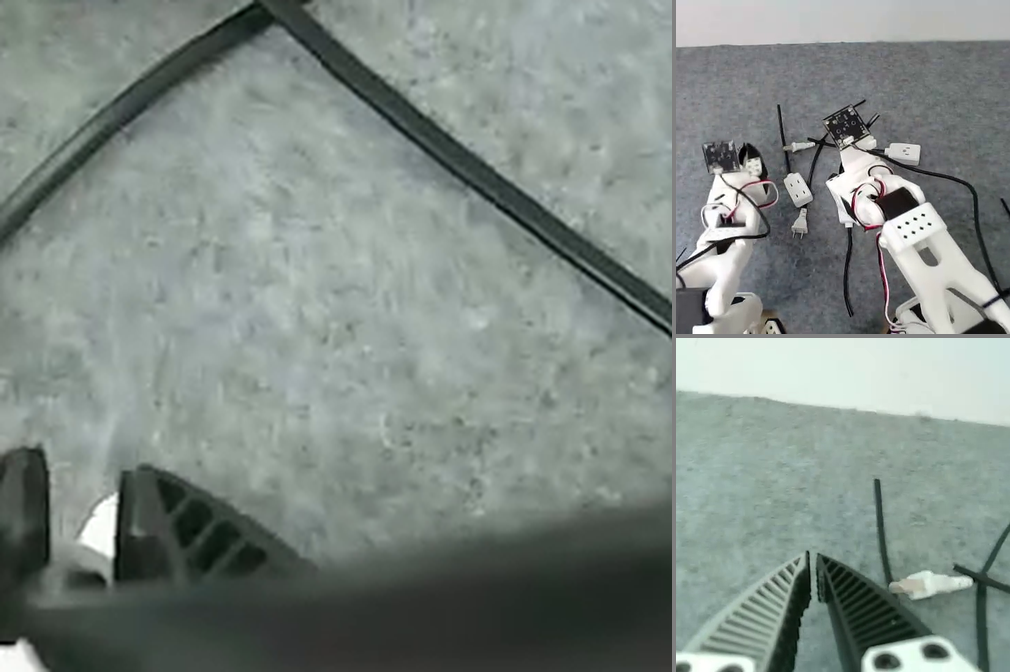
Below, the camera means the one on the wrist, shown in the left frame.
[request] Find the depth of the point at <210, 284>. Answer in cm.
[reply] 22.4 centimeters
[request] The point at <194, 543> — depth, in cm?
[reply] 11.8 centimeters
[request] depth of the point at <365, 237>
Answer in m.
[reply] 0.230 meters
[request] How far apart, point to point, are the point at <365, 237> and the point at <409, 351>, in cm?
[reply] 2.3 centimeters
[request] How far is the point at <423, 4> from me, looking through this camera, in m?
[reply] 0.243 meters
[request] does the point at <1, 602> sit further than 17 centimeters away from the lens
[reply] no
